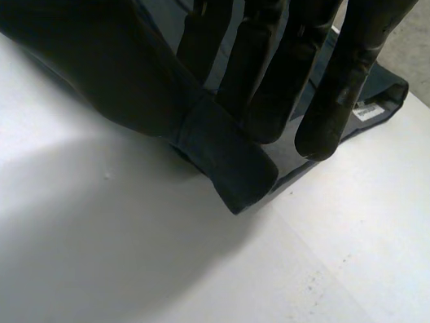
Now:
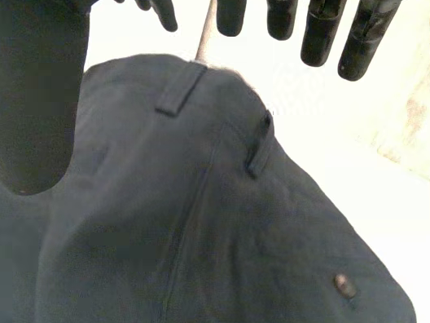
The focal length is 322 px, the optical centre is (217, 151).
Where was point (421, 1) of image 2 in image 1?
out of view
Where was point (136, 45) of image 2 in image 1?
out of view
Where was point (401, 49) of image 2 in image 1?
out of view
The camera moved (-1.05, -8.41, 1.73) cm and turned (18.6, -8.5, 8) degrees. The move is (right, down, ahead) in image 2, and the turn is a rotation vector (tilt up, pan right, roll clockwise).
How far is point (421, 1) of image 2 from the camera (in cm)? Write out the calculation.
Same point in image 1: out of view, so can't triangulate
Depth by eye ≈ 56.4 cm
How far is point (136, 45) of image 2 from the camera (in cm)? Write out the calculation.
Same point in image 1: out of view, so can't triangulate
Depth by eye ≈ 82.5 cm
